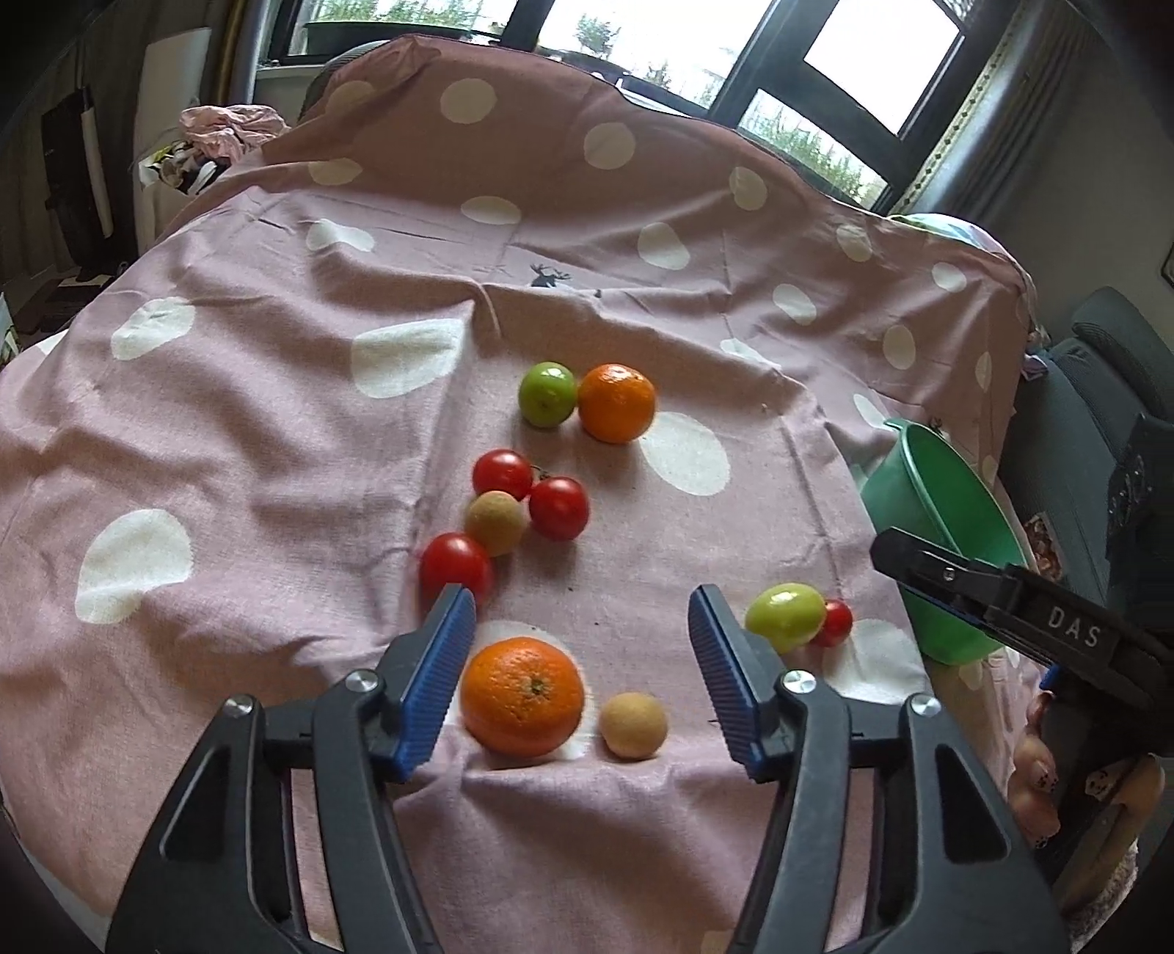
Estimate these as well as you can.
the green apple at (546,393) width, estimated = 3.3 cm
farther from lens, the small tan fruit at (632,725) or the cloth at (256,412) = the cloth
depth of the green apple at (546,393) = 23.7 cm
